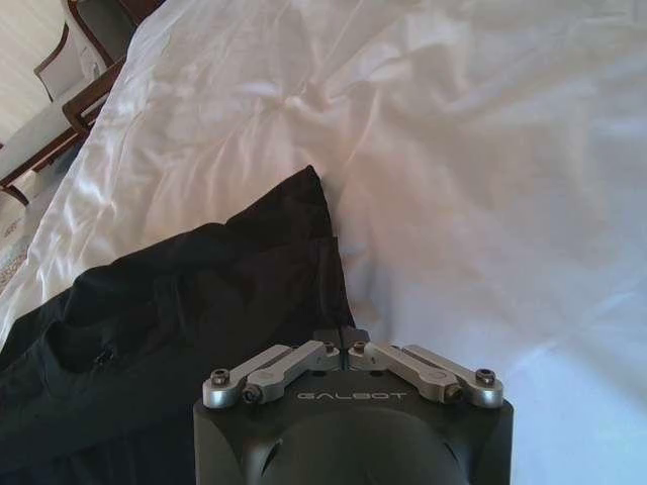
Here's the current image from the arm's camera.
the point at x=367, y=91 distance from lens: 435 mm
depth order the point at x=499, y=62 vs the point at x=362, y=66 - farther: the point at x=362, y=66
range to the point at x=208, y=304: 335 mm
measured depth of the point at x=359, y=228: 327 mm
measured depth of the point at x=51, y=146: 3178 mm
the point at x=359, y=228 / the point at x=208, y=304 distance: 142 mm
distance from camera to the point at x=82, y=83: 3144 mm
